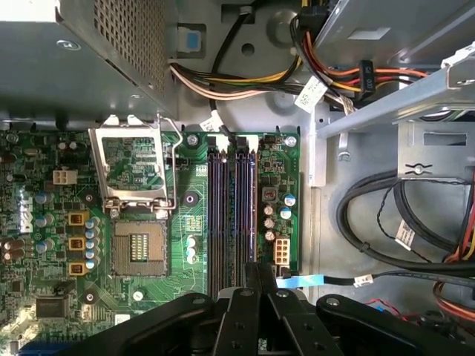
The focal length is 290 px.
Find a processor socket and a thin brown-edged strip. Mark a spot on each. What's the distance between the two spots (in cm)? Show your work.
Processor socket: pixel (137, 248), depth ≈ 21.8 cm
Thin brown-edged strip: pixel (252, 208), depth ≈ 20.6 cm
Difference in the image plane ≈ 9.0 cm
Depth difference = 21.8 - 20.6 = 1.2 cm
Distance = √(difference in the image plane² + depth difference²) = √(9.0² + 1.2²) = 9.1 cm
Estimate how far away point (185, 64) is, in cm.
22.2
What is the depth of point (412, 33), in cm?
15.6
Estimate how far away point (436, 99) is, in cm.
9.4
